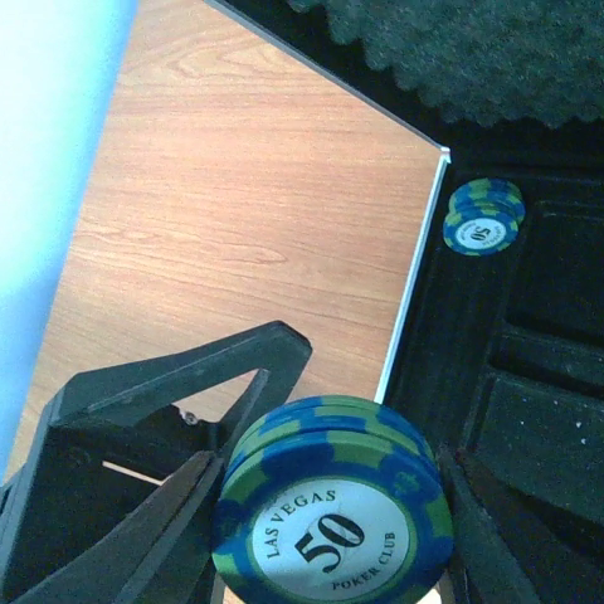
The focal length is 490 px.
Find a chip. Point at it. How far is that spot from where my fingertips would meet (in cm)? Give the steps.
Where the fingertips would meet: at (330, 476), depth ≈ 9.5 cm
Chip: at (329, 515), depth ≈ 7.8 cm
Forward = object depth − fingertip depth = 7.8 − 9.5 = -1.7 cm
Right of the fingertips ≈ 0.0 cm
Down from the fingertips ≈ 0.0 cm
Total distance = √(forward² + right² + down²) = √((-1.7)² + 0.0² + 0.0²) = 1.7 cm
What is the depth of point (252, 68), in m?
0.440
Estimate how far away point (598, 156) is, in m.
0.234
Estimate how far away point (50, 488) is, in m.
0.140
